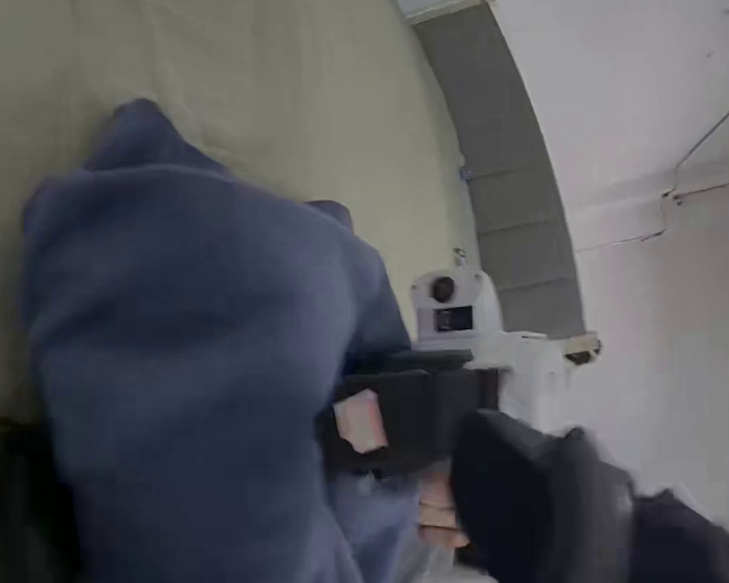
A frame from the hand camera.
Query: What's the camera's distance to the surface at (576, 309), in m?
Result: about 0.998 m
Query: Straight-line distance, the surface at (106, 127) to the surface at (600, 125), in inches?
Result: about 123.3 in
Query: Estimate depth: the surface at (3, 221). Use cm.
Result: about 5.8 cm
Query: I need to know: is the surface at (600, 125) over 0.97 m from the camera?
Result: yes
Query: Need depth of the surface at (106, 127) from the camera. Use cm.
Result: about 8.1 cm
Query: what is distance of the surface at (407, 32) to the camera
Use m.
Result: about 0.911 m
